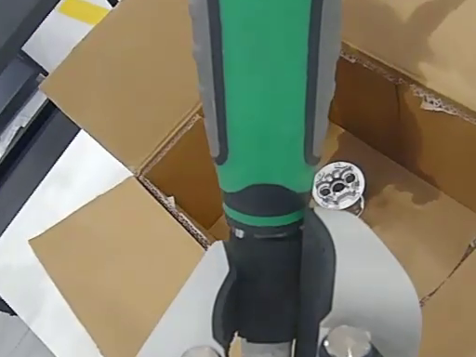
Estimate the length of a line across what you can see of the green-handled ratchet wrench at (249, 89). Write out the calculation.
Physical size ≈ 2.7 cm
Edge pixels: (201, 89), (332, 89)
Size in the image = 332 - 201 = 131 px
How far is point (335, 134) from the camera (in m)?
0.583
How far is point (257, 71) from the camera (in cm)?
8.6
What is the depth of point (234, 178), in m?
0.101
